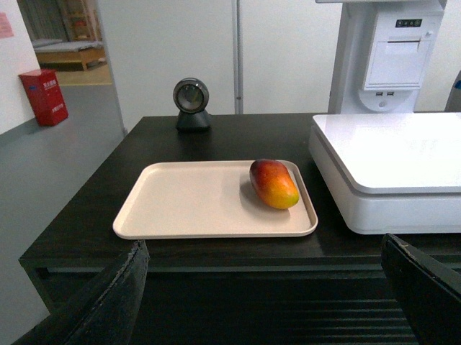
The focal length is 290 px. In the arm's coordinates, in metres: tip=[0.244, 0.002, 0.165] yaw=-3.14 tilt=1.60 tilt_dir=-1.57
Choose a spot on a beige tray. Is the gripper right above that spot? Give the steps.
Beige tray: pixel (194, 205)
Spot straight below the gripper: below the image
Gap right in the image: about -0.079 m
Gap up in the image: about 0.327 m
Image right, in the arm's axes = (cos(yaw), sin(yaw)) = (cos(-3.14), sin(-3.14)) = (-1.000, -0.002)
Image up, in the arm's axes = (-sin(yaw), cos(yaw)) = (0.002, -1.000)
Move = gap right * image right + gap up * image up = -0.079 * (-1.000, -0.002) + 0.327 * (0.002, -1.000) = (0.080, -0.327) m
Target = tip + move = (0.244, 0.002) + (0.080, -0.327) = (0.324, -0.325) m
Length of the move = sqrt(0.080^2 + (-0.327)^2) = 0.337 m
Lined up (within 0.02 m)? 0.337 >= 0.02, so no
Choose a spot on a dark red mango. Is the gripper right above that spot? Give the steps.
Dark red mango: pixel (274, 184)
Spot straight below the gripper: below the image
Gap right in the image: about 0.047 m
Gap up in the image: about 0.307 m
Image right, in the arm's axes = (cos(yaw), sin(yaw)) = (cos(-3.14), sin(-3.14)) = (-1.000, -0.002)
Image up, in the arm's axes = (-sin(yaw), cos(yaw)) = (0.002, -1.000)
Move = gap right * image right + gap up * image up = 0.047 * (-1.000, -0.002) + 0.307 * (0.002, -1.000) = (-0.046, -0.307) m
Target = tip + move = (0.244, 0.002) + (-0.046, -0.307) = (0.198, -0.305) m
Length of the move = sqrt((-0.046)^2 + (-0.307)^2) = 0.310 m
Lined up (within 0.02 m)? 0.310 >= 0.02, so no
